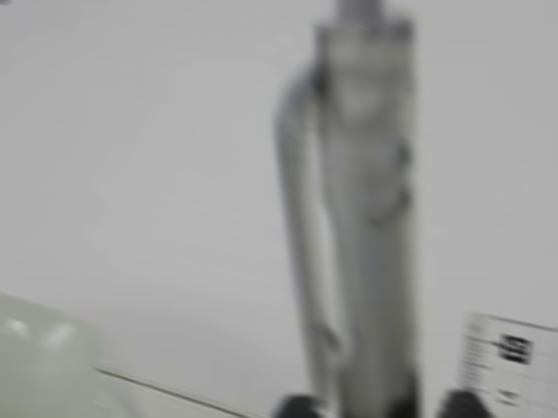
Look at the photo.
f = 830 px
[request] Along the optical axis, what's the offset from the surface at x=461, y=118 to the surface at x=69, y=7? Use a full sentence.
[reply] The additional distance from the camera to the surface at x=69, y=7, beyond the surface at x=461, y=118, is 10.1 inches.
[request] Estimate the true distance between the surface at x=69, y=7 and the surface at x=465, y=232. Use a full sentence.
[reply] Measured point to point, the surface at x=69, y=7 and the surface at x=465, y=232 are 19.1 inches apart.
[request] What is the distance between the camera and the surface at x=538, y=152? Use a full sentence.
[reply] The range from the camera to the surface at x=538, y=152 is 18.3 inches.
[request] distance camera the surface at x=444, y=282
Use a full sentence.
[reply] The surface at x=444, y=282 has a depth from the camera of 15.1 inches.
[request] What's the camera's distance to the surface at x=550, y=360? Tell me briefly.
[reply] The depth of the surface at x=550, y=360 is 5.9 inches.
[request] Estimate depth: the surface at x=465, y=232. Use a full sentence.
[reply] The camera sees the surface at x=465, y=232 at a depth of 16.2 inches.
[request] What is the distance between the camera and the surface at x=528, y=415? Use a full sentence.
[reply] The surface at x=528, y=415 appears at a camera distance of 6.0 inches.
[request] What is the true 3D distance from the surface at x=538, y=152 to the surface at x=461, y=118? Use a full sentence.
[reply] Measured point to point, the surface at x=538, y=152 and the surface at x=461, y=118 are 2.4 inches apart.
